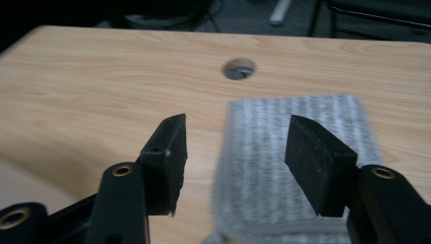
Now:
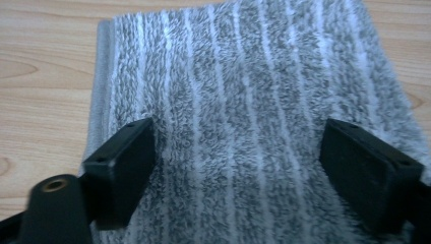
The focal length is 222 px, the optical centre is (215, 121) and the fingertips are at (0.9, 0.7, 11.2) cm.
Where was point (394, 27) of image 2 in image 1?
[386, 117]
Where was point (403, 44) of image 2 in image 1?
[389, 126]
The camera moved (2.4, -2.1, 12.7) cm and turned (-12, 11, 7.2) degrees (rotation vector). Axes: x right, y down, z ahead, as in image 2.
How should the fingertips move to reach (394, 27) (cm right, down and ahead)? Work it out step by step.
Match in image 1: (386, 117)
Lens distortion: small
With the camera's turn undone = (386, 117) rotated by (12, -11, -7.2) degrees = (326, 55)
Parallax in x = 326 - 394 = -68 px
Pixels from centre = 326 - 215 = 111 px
Depth = (focal length · move right - pixels from centre · move ahead) / parallax = (222 · 2.4 - 111 · 12.7) / (-68) = (532.8 - 1409.7) / (-68) = -876.9 / (-68) = 12.9 cm
Right of the camera ≈ 10.6 cm
Down from the camera ≈ -5.5 cm
From the fingertips = (right, down, depth) - fingertips = (10.6, -5.5, 12.9) - (0.9, 0.7, 11.2) = (9.7, -6.2, 1.7) cm
Between the fingers? no
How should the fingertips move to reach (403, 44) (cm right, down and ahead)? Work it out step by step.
Match in image 1: (389, 126)
Lens distortion: small
With the camera's turn undone = (389, 126) rotated by (12, -11, -7.2) degrees = (328, 64)
Parallax in x = 328 - 403 = -75 px
Pixels from centre = 328 - 215 = 113 px
Depth = (focal length · move right - pixels from centre · move ahead) / parallax = (222 · 2.4 - 113 · 12.7) / (-75) = (532.8 - 1435.1) / (-75) = -902.3 / (-75) = 12.0 cm
Right of the camera ≈ 10.3 cm
Down from the camera ≈ -4.3 cm
From the fingertips = (right, down, depth) - fingertips = (10.3, -4.3, 12.0) - (0.9, 0.7, 11.2) = (9.4, -5.0, 0.8) cm
Between the fingers? no
